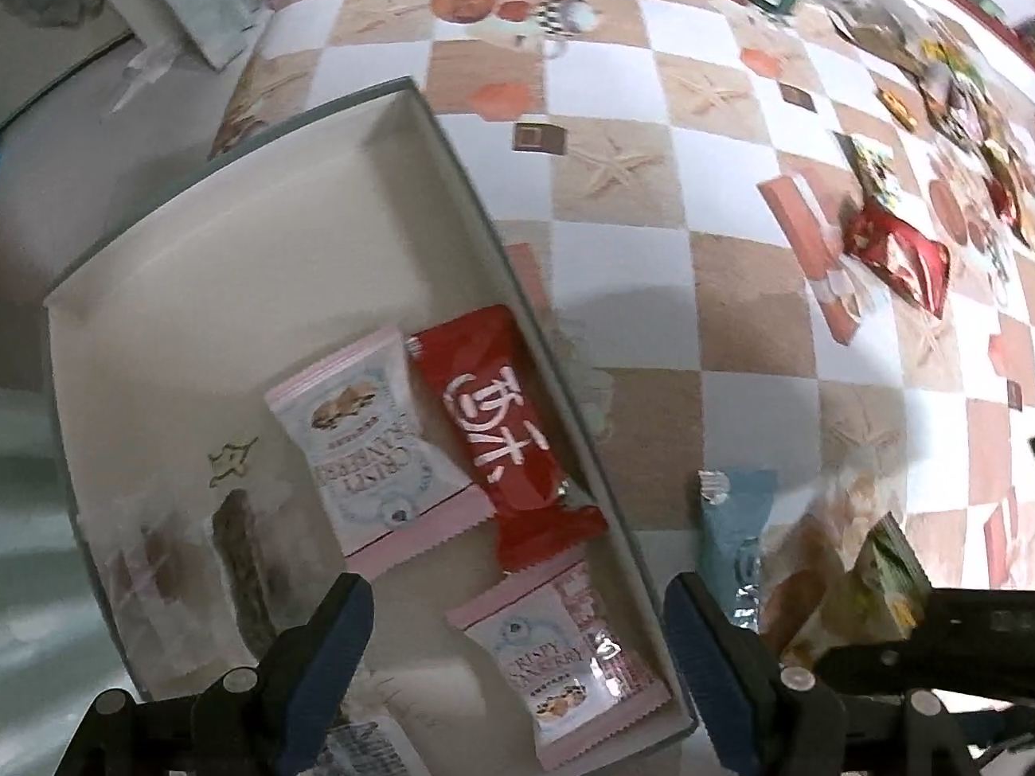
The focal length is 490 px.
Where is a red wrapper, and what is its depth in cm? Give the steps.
Location: (474, 358)
Edges: (457, 318), (557, 553)
Apparent size = sqrt((557 - 457)^2 + (553 - 318)^2) = 255 px
True size ≈ 9.5 cm
Distance = focal length * true size / apparent size = 490 * 9.5 / 255 = 18.3 cm
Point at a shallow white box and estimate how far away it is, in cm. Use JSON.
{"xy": [341, 229], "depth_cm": 18.5}
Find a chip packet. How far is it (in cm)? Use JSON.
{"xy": [553, 646], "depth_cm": 16.5}
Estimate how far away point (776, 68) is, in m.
0.205
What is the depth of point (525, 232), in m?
0.194
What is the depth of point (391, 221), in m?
0.186
